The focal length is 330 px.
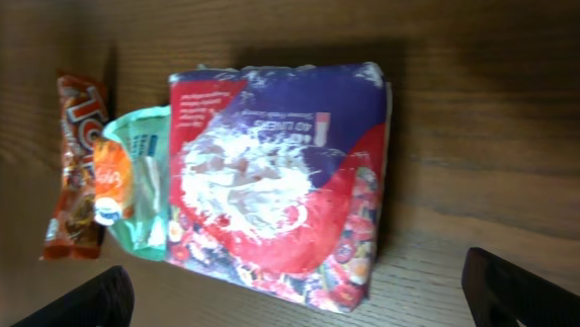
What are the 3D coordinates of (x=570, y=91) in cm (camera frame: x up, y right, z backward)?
(3.4, 13.4, -15.6)

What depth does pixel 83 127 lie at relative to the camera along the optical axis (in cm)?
28.5

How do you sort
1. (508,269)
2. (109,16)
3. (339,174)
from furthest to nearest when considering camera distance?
(109,16)
(339,174)
(508,269)

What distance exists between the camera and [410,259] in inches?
7.45

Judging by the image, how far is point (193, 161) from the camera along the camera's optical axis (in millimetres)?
178

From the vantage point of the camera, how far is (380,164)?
6.13 inches

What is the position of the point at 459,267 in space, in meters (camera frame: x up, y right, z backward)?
(-0.057, 0.092, -0.178)

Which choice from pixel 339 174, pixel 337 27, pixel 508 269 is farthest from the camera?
pixel 337 27

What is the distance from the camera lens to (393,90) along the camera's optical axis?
0.194 metres

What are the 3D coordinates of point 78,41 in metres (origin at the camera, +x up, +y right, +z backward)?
(0.128, -0.222, -0.340)

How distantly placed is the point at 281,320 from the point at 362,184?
0.132m

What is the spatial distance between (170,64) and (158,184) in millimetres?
113

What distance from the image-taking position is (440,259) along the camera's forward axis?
18.2 cm

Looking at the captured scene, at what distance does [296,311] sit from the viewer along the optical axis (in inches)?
8.77

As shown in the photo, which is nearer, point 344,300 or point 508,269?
point 508,269

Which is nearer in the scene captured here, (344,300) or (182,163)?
(344,300)

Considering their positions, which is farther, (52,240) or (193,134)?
(52,240)

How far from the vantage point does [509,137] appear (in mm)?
168

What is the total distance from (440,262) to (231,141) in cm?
13.3

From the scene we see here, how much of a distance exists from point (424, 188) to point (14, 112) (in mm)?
476

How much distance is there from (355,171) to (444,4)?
0.112 m

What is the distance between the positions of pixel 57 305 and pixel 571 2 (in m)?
0.230

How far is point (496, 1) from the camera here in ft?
0.559
